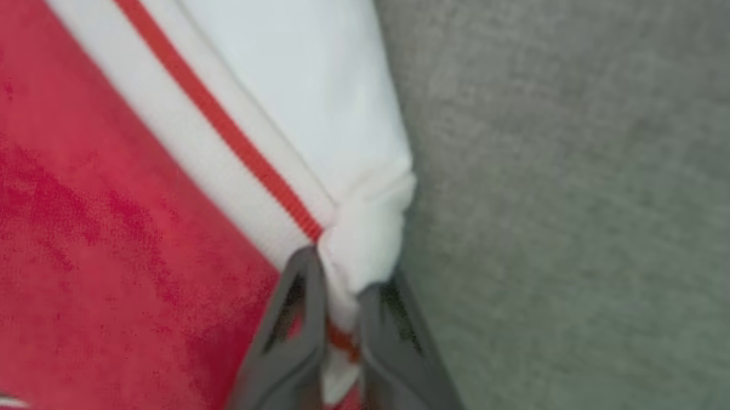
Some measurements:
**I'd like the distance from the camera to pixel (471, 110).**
Approximately 9.7cm

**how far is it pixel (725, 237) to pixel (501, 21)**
Approximately 4.8cm

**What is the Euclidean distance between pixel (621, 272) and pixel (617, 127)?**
Approximately 2.2cm

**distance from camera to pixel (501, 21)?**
Approximately 9.7cm

